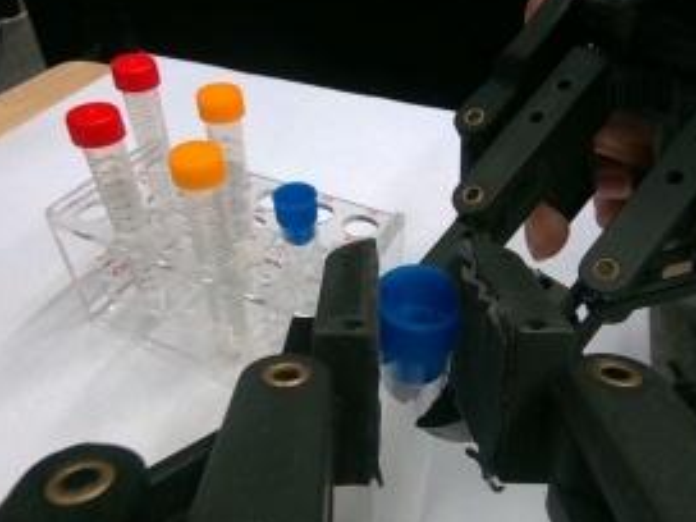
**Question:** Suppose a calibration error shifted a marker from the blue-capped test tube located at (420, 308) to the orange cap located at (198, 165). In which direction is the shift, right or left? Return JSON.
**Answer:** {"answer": "left"}

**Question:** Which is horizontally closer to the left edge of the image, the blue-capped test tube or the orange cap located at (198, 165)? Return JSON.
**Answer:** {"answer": "the orange cap"}

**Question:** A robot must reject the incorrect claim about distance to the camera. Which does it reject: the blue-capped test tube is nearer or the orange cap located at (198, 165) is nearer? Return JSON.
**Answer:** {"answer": "the orange cap is nearer"}

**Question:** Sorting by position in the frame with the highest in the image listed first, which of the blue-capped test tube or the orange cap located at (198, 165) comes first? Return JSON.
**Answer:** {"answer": "the orange cap"}

